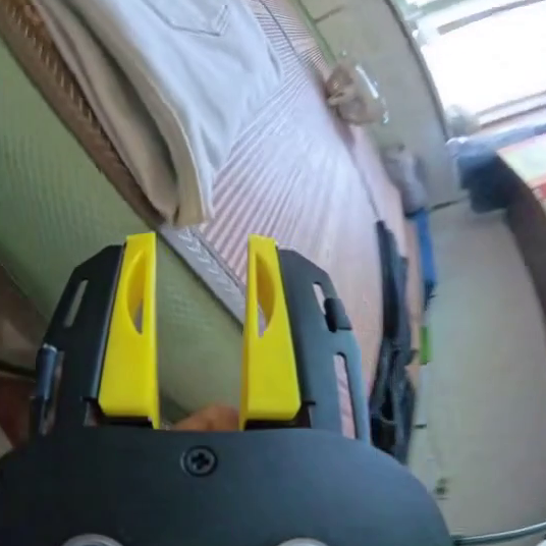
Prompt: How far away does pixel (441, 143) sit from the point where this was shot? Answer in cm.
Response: I'd say 212 centimetres.

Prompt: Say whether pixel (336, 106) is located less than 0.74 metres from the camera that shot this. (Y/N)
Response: N

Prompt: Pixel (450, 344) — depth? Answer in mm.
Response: It's 1687 millimetres away.

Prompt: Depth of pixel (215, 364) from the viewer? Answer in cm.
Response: The depth is 32 centimetres.

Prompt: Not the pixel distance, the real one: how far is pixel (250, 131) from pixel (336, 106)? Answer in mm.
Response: approx 947 millimetres

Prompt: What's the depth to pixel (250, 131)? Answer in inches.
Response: Approximately 17 inches.

